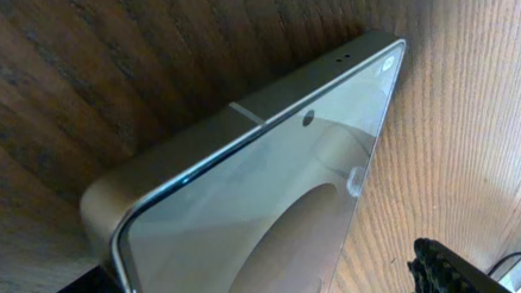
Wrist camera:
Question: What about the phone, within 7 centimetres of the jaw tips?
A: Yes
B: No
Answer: A

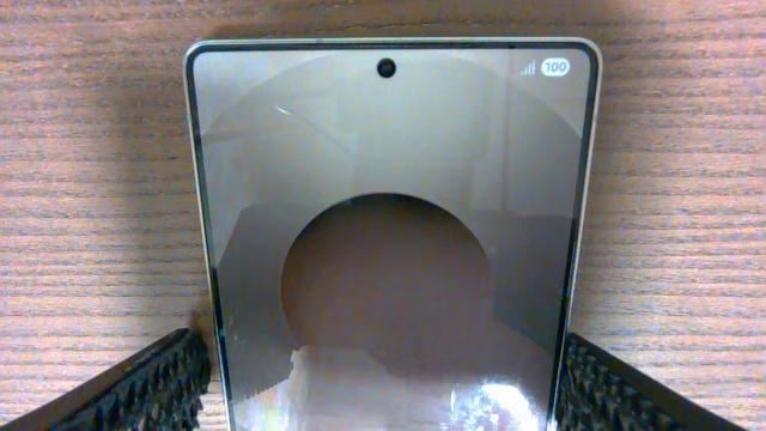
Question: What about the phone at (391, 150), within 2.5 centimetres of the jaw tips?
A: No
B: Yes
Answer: A

